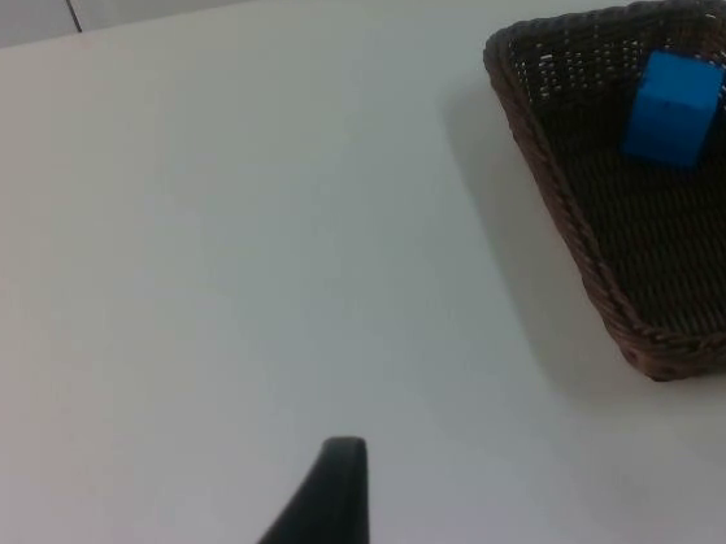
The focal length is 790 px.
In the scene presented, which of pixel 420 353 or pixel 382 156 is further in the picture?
pixel 382 156

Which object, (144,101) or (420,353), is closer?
(420,353)

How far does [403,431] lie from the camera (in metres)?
0.44

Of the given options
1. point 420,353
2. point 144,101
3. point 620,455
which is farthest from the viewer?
point 144,101

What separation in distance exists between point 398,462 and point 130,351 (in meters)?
0.18

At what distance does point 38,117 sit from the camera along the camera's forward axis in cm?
64.3

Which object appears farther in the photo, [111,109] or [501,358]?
[111,109]

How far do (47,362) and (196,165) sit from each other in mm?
184

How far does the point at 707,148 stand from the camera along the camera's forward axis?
1.808ft

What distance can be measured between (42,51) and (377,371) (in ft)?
1.47

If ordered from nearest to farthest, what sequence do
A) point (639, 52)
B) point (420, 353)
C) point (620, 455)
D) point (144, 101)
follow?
point (620, 455), point (420, 353), point (639, 52), point (144, 101)

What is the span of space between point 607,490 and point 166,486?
0.23 m

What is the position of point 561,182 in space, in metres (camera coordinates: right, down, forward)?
(0.114, -0.051, 0.454)

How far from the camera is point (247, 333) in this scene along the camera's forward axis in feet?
1.61

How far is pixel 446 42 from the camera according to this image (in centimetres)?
67.7

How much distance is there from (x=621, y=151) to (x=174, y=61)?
37.5cm

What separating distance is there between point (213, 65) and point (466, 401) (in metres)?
0.38

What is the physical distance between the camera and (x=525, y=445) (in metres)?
0.43

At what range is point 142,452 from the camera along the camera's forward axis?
1.452 feet

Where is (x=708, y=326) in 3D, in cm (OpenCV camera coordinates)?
(19.9, 3.1, 45.6)

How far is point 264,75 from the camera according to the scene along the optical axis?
66.2cm

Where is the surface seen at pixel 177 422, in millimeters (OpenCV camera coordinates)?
(-104, 85, 453)

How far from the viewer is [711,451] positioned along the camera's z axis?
1.376 feet
